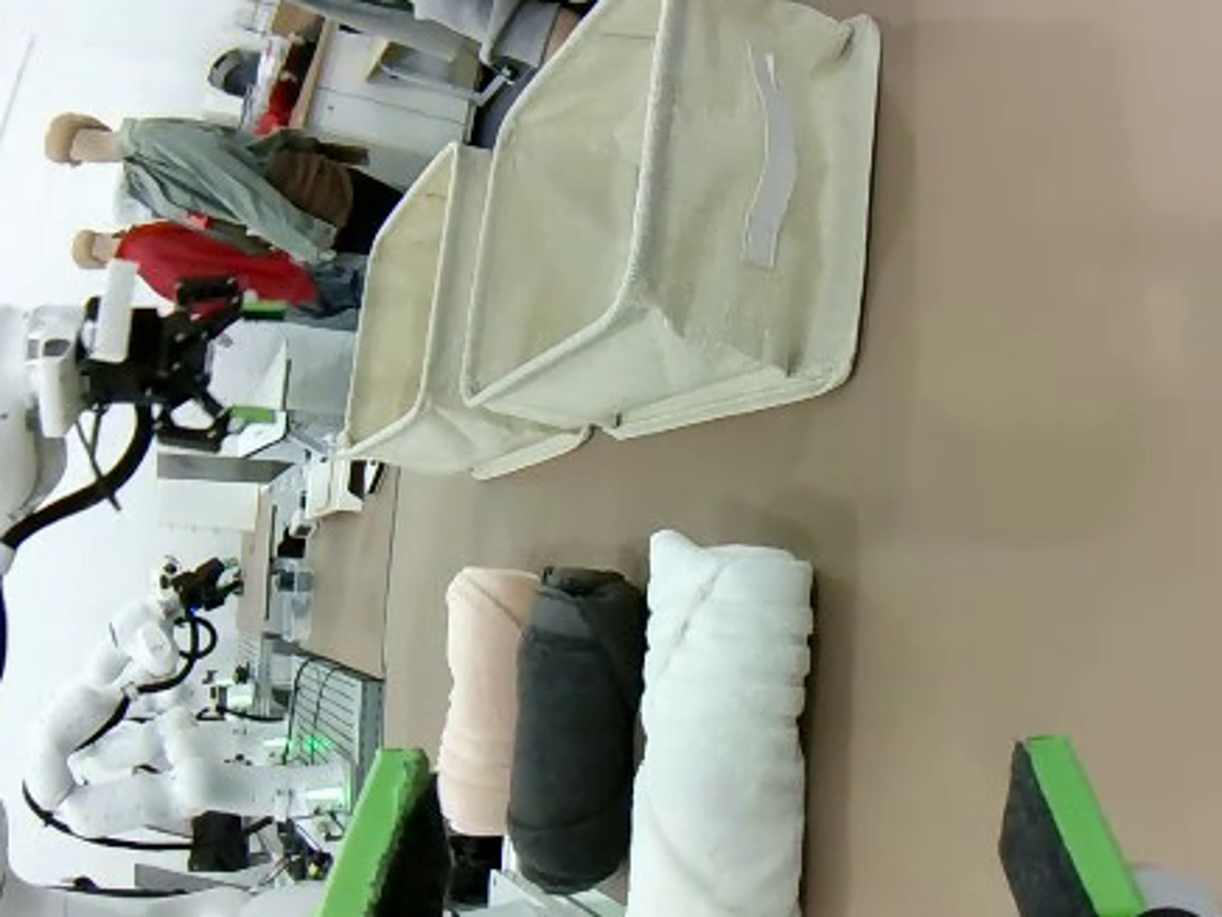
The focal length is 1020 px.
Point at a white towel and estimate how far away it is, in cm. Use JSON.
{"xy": [718, 789], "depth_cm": 45.8}
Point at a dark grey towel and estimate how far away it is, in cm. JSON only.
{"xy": [581, 657], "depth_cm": 61.4}
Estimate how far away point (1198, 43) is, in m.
0.349
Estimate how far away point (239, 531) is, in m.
4.477
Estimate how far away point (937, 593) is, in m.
0.443
